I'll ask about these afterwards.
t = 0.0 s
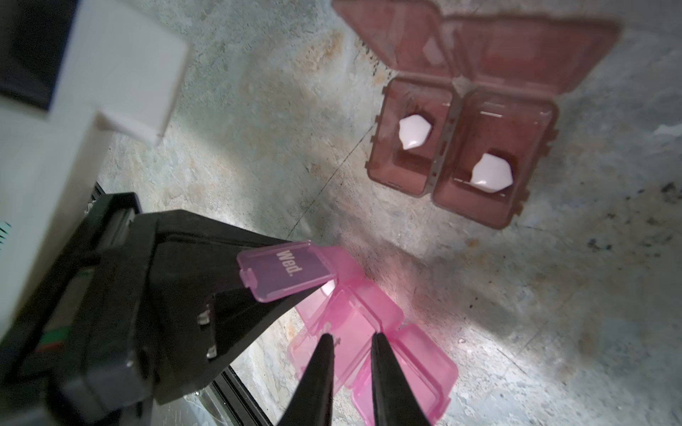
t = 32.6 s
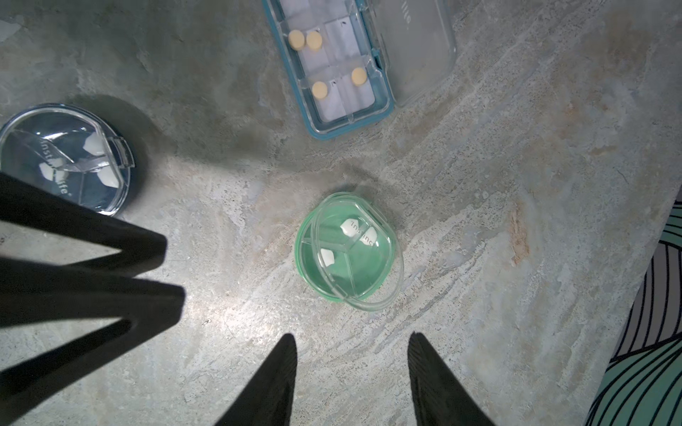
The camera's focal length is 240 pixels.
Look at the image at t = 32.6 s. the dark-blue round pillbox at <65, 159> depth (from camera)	6.1 in
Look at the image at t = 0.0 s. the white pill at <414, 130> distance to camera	4.1 in
